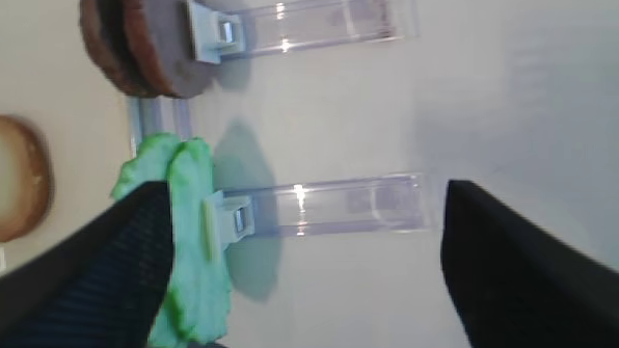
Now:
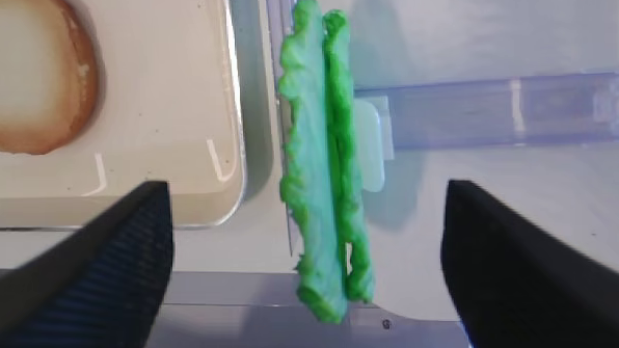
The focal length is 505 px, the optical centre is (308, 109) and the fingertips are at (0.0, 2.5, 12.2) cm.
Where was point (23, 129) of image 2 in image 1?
out of view
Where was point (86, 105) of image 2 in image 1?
[38, 206]
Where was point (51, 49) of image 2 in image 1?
[15, 165]
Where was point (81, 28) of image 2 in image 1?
[39, 150]
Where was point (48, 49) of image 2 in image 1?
[13, 165]
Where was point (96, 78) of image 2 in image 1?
[47, 186]
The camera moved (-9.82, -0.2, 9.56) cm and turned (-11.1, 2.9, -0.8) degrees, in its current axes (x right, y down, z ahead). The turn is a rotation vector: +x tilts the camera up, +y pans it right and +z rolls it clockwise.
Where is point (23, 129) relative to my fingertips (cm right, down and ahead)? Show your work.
In image 1: out of view, so can't triangulate
Estimated depth: about 27.9 cm
Right of the camera: about -15.5 cm
Down from the camera: about 1.1 cm
From the fingertips = (right, down, depth) - fingertips = (-15.5, 1.1, 27.9) - (0.0, 2.5, 12.2) = (-15.5, -1.4, 15.7) cm
Between the fingers? no
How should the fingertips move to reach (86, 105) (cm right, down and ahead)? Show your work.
In image 1: (38, 206)
Lens distortion: small
Corrected for the turn = (38, 206) rotated by (11.1, -2.9, 0.8) degrees = (9, 104)
Parallax in x = 9 - 86 = -77 px
Pixels from centre = 9 - 308 = -299 px
Depth = (focal length * move right - pixels from centre * move ahead) / parallax = (505 * (-9.82) - (-299) * 9.56) / (-77) = (-4959.1 - (-2858.44)) / (-77) = -2100.66 / (-77) = 27.3 cm
Right of the camera = (x - centre x) * depth / focal length = (86 - 308) * 27.3 / 505 = -12.0 cm
Down from the camera = (y - centre y) * depth / focal length = (105 - 109) * 27.3 / 505 = -0.2 cm
From the fingertips = (right, down, depth) - fingertips = (-12.0, -0.2, 27.3) - (0.0, 2.5, 12.2) = (-12.0, -2.7, 15.1) cm
Between the fingers? no
